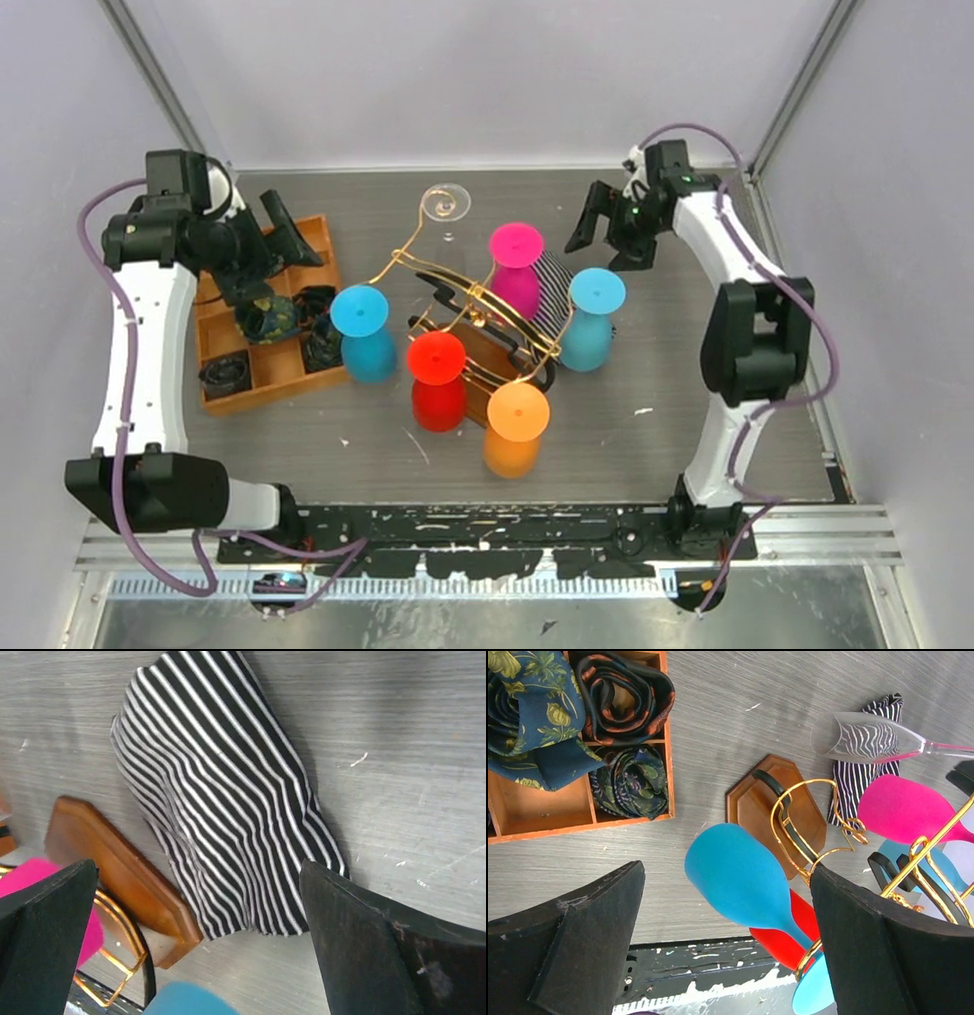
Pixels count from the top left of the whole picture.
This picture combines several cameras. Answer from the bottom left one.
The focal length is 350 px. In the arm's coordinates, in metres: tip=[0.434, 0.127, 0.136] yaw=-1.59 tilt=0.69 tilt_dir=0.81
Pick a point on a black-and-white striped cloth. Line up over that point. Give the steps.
Black-and-white striped cloth: at (225, 830)
Going straight down, the gripper lands at: (279, 797)
Error right in the image ≈ -0.038 m
Error up in the image ≈ -0.033 m
Image right, in the arm's axes = (cos(yaw), sin(yaw)) = (cos(-1.59), sin(-1.59)) = (-0.019, -1.000)
Image up, in the arm's axes = (-sin(yaw), cos(yaw)) = (1.000, -0.019)
Move = error right × image right + error up × image up = -0.038 × (-0.019, -1.000) + (-0.033) × (1.000, -0.019) = (-0.032, 0.039) m
Target = tip + move = (0.434, 0.127) + (-0.032, 0.039) = (0.402, 0.166) m
Distance to move = √((-0.032)² + 0.039²) = 0.050 m
Lined up before moving (within 0.02 m)? 0.050 ≥ 0.02, so no
